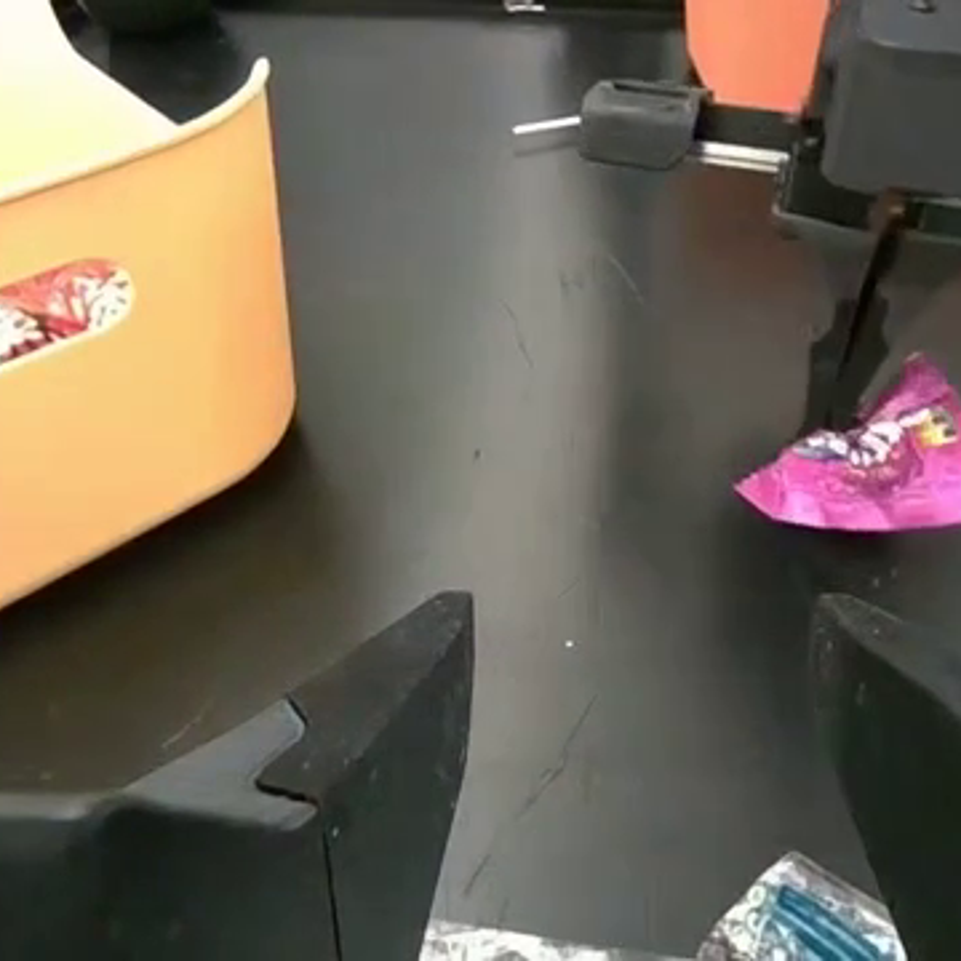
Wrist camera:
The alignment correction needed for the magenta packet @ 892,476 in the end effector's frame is 89 mm to the right and 31 mm down.
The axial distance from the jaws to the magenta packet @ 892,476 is 153 mm.
